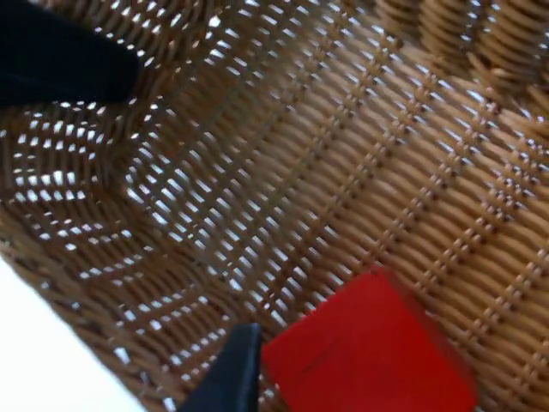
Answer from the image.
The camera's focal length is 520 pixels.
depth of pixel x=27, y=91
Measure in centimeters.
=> 21.5 cm
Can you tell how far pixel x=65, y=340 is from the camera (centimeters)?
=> 38.9 cm
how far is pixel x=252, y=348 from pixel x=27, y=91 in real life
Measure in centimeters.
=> 16.7 cm
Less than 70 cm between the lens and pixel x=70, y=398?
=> yes
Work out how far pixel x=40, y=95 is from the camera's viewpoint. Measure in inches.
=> 8.6 in
